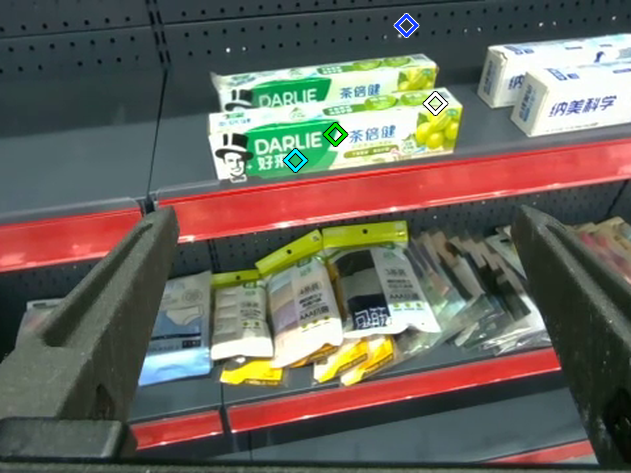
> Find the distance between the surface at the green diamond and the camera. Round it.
0.38 m
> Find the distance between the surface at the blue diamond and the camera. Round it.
0.64 m
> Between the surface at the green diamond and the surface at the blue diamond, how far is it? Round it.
0.36 m
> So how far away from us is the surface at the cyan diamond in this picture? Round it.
0.39 m
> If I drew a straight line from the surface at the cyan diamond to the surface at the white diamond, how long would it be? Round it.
0.14 m
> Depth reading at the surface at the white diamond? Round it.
0.39 m
